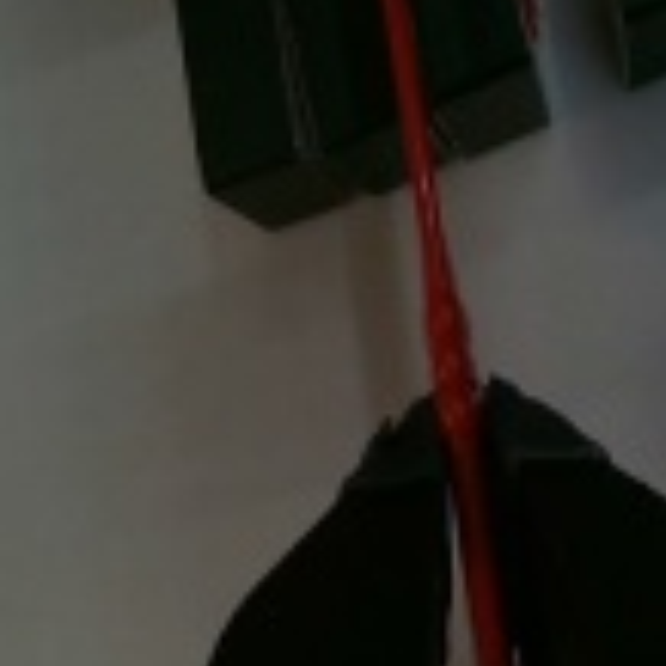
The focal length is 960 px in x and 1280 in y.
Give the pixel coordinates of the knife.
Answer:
[418, 137]

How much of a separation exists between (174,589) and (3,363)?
0.213ft

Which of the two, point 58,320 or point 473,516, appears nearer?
point 473,516

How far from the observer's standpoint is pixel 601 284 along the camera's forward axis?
211 millimetres

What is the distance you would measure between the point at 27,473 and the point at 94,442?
0.02 meters

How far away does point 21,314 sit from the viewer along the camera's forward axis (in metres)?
0.26

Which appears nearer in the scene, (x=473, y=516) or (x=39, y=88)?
(x=473, y=516)

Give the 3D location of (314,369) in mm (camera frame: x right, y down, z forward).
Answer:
(-4, 7, 231)

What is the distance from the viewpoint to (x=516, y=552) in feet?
0.35

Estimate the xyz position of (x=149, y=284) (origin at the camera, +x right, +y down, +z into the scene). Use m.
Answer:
(-0.045, -0.009, 0.246)

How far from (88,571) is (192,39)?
4.12 inches

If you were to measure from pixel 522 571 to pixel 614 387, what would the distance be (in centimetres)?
11.1

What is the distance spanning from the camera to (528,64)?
18.1cm

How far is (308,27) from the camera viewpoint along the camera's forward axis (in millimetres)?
195

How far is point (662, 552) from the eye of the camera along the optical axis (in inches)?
3.51

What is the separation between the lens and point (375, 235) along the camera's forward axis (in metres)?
0.23

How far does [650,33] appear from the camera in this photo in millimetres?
185

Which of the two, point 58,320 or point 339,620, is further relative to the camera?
point 58,320
